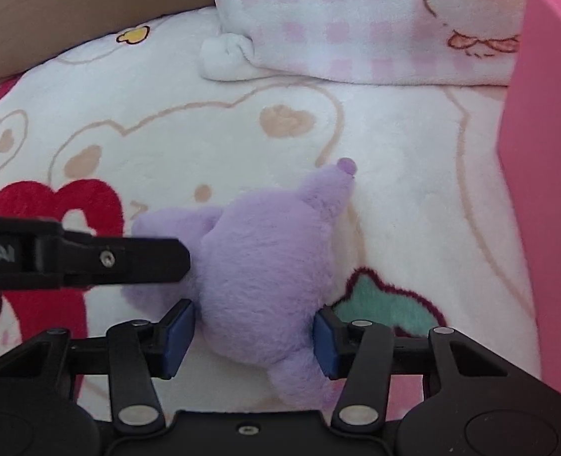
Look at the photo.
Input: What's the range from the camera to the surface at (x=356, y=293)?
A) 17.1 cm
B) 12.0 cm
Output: A)
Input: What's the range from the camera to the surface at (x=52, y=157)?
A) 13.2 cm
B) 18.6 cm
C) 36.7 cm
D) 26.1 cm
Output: D)
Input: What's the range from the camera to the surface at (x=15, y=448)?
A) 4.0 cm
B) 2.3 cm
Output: A)
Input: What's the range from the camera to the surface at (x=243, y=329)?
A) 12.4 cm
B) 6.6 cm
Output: A)
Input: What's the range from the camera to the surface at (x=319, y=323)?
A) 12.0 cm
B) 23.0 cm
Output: A)
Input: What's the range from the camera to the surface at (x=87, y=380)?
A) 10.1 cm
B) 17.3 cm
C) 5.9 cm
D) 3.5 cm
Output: B)
